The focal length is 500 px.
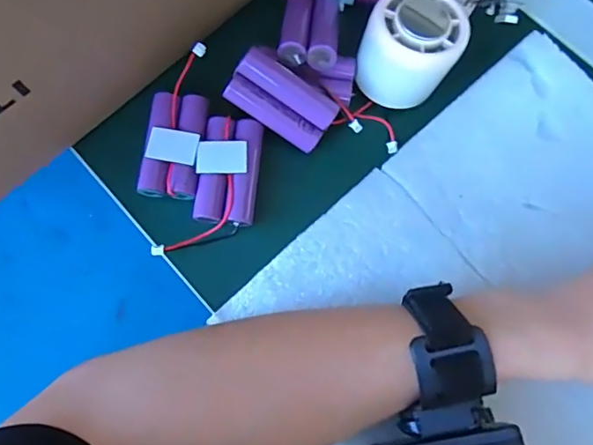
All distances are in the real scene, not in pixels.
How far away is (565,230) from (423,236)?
85mm

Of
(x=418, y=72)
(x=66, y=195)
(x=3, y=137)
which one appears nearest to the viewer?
(x=3, y=137)

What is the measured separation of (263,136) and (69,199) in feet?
2.819

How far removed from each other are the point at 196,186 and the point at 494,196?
18.4 centimetres

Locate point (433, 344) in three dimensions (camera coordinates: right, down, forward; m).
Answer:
(0.060, 0.053, 0.236)

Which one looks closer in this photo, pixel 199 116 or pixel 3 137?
pixel 3 137

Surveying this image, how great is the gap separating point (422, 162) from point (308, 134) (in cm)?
7.3

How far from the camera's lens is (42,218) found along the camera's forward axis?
105.9cm

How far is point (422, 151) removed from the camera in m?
0.324

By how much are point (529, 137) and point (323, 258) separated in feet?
0.499

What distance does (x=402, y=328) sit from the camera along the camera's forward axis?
251 millimetres

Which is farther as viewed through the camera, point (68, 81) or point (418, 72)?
point (418, 72)

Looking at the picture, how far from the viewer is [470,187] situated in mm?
321

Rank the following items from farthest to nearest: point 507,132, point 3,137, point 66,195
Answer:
1. point 66,195
2. point 507,132
3. point 3,137

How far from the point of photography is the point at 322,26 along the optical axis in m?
0.319

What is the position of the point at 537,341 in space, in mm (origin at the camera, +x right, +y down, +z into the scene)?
(107, 52, 244)

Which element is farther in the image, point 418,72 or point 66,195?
point 66,195

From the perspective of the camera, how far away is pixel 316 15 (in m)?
0.326

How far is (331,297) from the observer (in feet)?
0.984

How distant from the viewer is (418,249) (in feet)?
1.007

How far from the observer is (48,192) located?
1.010m

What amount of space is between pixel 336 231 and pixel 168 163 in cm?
11.0

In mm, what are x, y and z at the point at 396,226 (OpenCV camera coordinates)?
(58, 1, 310)
